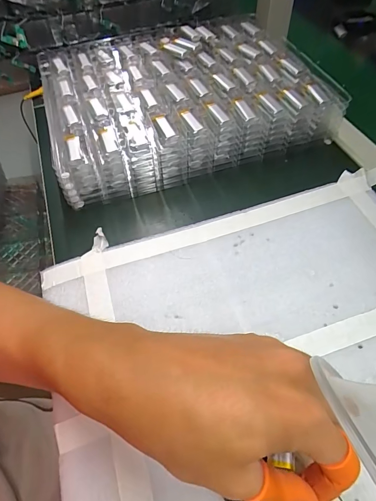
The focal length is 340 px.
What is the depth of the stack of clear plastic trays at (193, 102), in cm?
44.2
